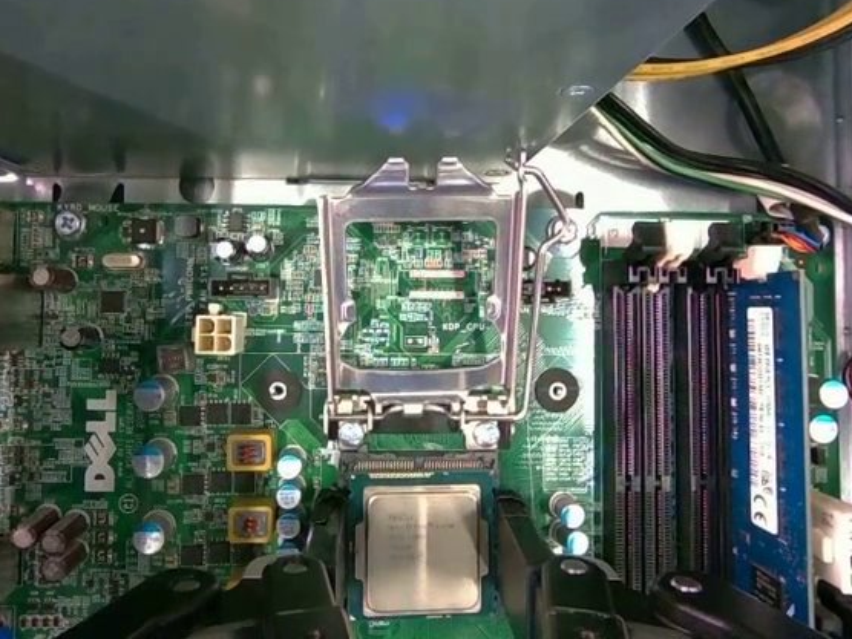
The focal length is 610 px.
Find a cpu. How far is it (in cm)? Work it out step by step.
Position in the image: (423, 549)
Edge pixels: (355, 552), (485, 548)
Span in pixels = √((485 - 355)² + (552 - 548)²) = 130 px
Actual span ≈ 3.3 cm
Distance = focal length × actual span / span in pixels = 610 × 3.3 / 130 = 15.5 cm
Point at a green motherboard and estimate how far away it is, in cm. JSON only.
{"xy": [131, 411], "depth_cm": 15.9}
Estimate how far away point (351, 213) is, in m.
0.144
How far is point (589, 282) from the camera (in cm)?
16.6
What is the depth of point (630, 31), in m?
0.078
